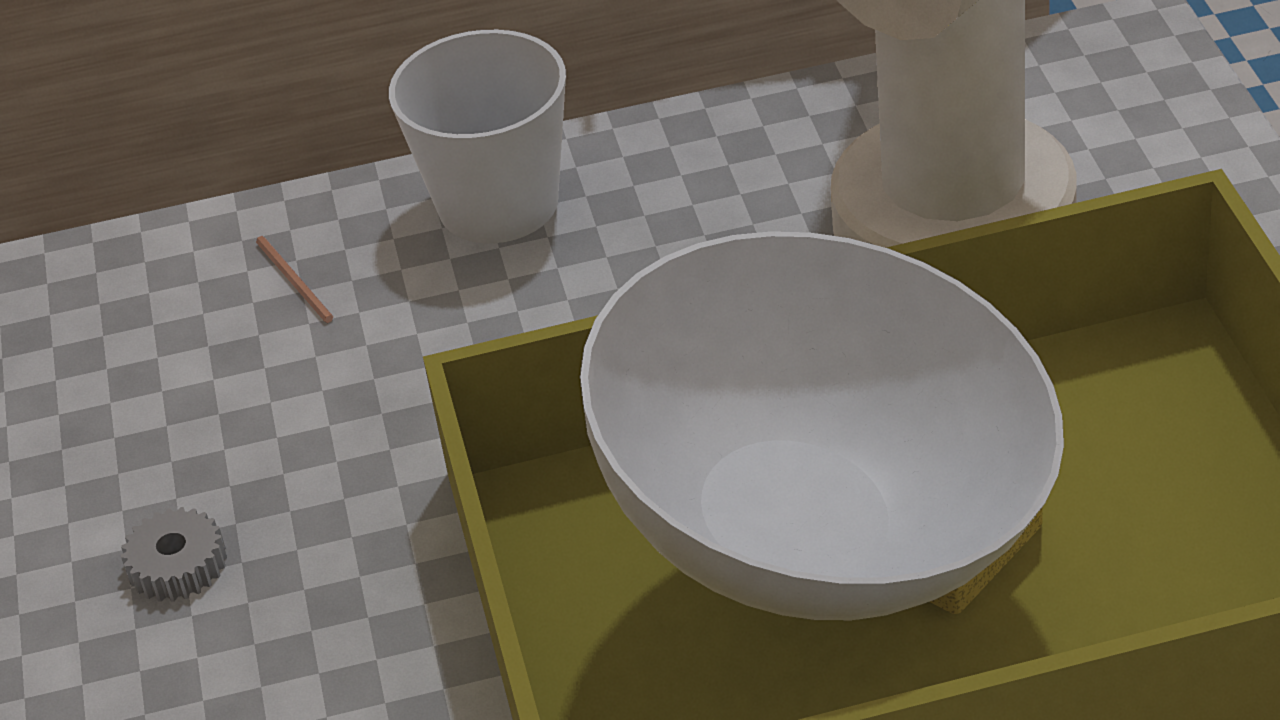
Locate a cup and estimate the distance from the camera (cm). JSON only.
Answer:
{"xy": [482, 98], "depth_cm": 136.3}

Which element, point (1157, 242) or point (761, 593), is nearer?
point (761, 593)

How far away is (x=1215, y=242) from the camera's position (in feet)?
4.014

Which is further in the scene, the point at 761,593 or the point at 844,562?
the point at 844,562

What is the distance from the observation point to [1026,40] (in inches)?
56.09

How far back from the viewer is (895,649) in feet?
3.656

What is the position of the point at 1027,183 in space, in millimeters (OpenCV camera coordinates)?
(190, -87, 1282)

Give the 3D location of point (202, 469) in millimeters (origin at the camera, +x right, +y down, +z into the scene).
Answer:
(-208, 52, 1242)

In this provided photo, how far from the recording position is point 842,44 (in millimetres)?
1723

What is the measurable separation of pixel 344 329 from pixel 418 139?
0.334 feet

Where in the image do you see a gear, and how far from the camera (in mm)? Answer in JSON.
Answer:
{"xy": [174, 554], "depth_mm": 1183}

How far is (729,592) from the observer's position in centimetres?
102.0

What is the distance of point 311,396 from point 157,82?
0.424 metres

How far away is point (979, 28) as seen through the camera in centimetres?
119.1

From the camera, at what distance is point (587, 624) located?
1.142 m

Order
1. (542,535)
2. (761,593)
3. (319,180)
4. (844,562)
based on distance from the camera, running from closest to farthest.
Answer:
1. (761,593)
2. (844,562)
3. (542,535)
4. (319,180)

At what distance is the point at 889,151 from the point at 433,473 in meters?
0.269

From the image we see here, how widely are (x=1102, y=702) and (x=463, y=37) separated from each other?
0.515 meters

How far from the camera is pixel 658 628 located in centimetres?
113.6
